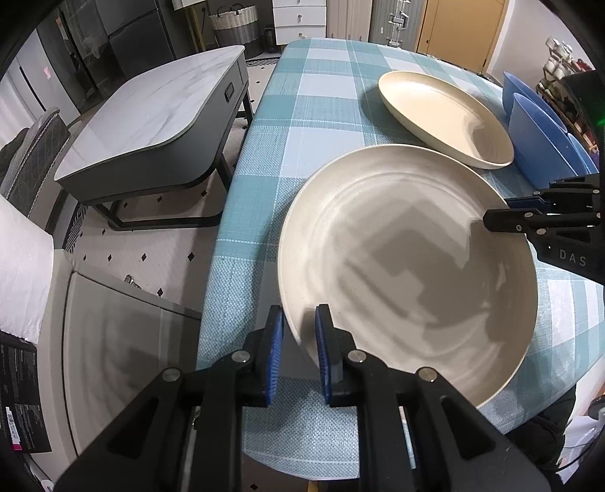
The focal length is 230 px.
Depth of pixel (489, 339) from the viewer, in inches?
about 4.6 inches

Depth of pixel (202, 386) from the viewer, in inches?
about 2.5 inches

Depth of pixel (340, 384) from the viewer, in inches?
about 2.6 inches

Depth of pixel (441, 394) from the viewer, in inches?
about 2.0 inches

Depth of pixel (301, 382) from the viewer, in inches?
about 4.9 inches

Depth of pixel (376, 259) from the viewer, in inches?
about 5.8 inches

